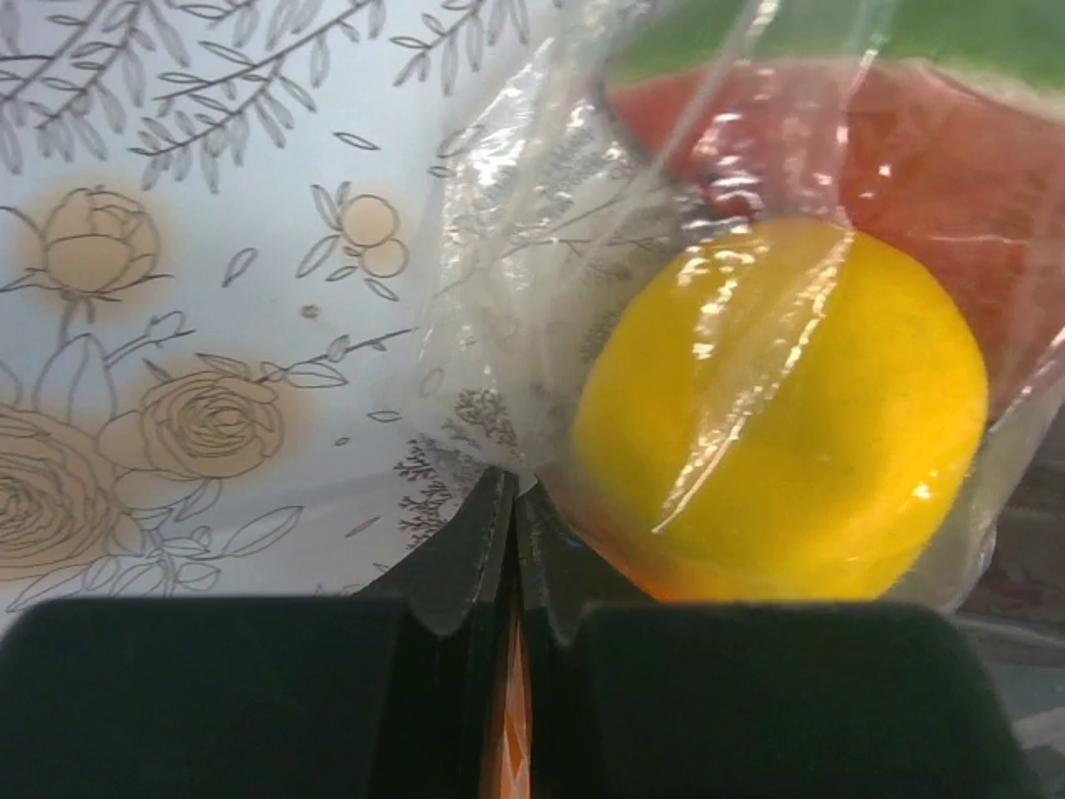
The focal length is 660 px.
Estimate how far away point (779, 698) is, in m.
0.031
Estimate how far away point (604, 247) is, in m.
0.138
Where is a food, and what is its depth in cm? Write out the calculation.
Pixel: (834, 486)
Edges: (579, 409), (985, 409)
Size in the image = 985 - 579 = 406 px
True size ≈ 7.9 cm
Distance = focal length · true size / size in the image = 660 · 7.9 / 406 = 12.8 cm
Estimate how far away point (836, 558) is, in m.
0.128
